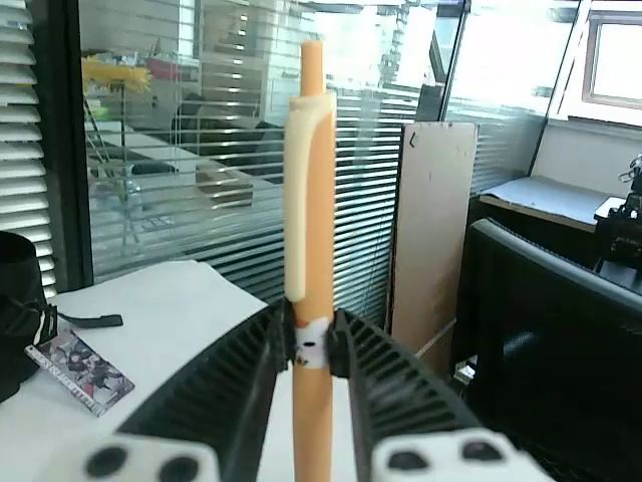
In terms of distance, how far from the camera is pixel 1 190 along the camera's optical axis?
0.53 metres

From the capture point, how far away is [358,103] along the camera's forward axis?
893 mm

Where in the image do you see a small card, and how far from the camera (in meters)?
[79, 369], 0.454 meters

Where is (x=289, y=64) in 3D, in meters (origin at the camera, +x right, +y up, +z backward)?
(-0.071, 0.295, -0.758)

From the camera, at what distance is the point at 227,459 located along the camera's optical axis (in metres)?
0.08

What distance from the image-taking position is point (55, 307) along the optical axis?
45.1 centimetres

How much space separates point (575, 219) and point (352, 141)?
2.371 feet

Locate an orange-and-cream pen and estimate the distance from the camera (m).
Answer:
(312, 201), 0.122 m

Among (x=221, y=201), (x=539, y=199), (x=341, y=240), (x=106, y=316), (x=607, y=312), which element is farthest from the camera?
(x=539, y=199)

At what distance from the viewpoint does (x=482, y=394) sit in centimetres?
65.3

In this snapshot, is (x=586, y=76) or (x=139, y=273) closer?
(x=139, y=273)

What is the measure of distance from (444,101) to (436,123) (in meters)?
0.07

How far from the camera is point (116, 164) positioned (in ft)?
2.07

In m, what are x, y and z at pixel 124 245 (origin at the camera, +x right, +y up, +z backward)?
(-0.310, -0.006, -0.679)

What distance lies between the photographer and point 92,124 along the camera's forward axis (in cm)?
58.5

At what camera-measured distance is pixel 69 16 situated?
0.49m

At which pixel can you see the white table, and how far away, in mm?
(172, 321), 582 mm

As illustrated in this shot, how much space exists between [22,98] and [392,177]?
727mm

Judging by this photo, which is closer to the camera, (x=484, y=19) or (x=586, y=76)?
(x=484, y=19)

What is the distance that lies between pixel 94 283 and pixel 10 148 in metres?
0.21
